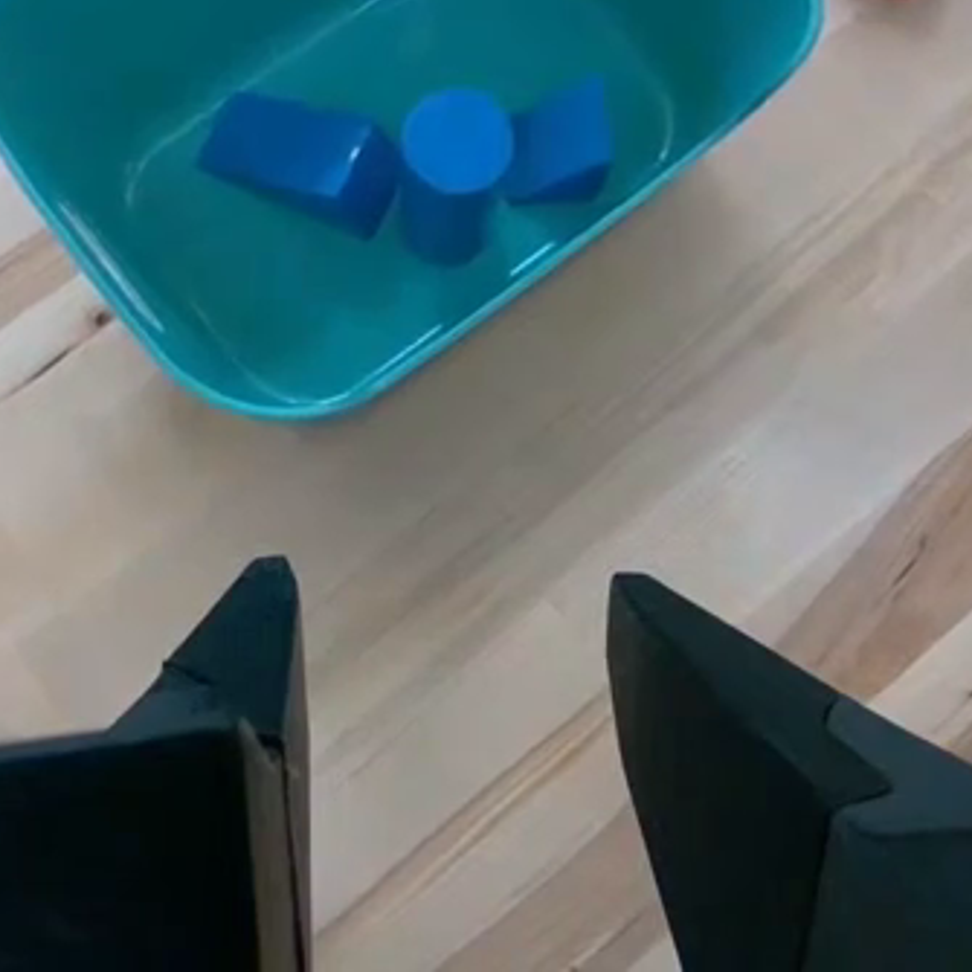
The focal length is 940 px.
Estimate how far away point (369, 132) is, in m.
0.29
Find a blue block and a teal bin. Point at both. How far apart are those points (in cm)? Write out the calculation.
Blue block: at (303, 155), depth ≈ 29.7 cm
Teal bin: at (146, 18), depth ≈ 28.0 cm
Gap across the image ≈ 5.7 cm
Depth gap = 29.7 - 28.0 = 1.7 cm
Straight-line distance = sqrt(gap across the image^2 + depth gap^2) = sqrt(5.7^2 + 1.7^2) = 5.9 cm
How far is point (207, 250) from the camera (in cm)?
31.0
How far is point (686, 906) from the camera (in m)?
0.08
